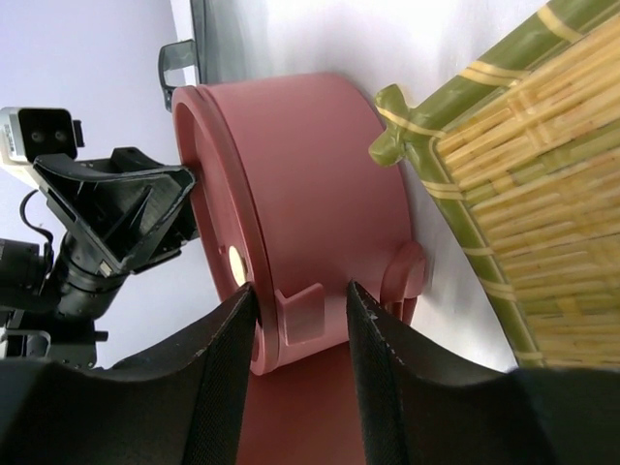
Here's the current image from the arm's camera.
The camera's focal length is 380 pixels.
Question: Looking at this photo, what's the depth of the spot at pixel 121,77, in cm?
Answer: I'd estimate 60.2 centimeters.

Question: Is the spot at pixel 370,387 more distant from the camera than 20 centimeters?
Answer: Nope.

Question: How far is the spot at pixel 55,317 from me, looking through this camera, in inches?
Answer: Its depth is about 13.1 inches.

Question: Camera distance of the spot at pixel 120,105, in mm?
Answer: Maybe 617 millimeters.

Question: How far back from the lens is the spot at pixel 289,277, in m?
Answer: Around 0.135 meters.

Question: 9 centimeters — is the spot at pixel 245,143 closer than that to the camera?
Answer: Nope.

